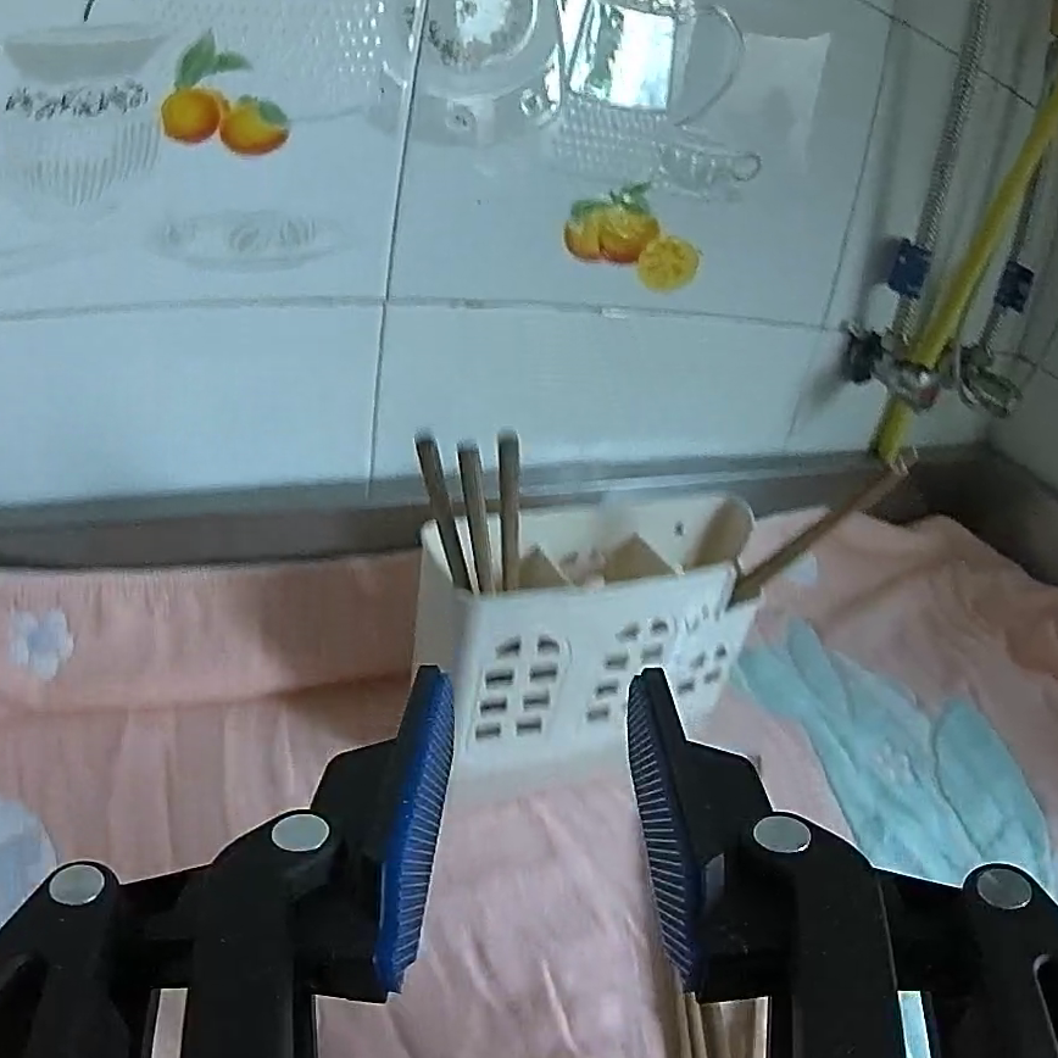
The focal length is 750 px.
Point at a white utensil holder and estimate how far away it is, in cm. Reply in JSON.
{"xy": [638, 584], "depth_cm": 34.5}
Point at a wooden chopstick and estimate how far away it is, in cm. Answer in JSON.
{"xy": [461, 584], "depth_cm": 31.6}
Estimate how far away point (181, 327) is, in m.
0.348
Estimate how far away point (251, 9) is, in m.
0.280
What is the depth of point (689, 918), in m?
0.069
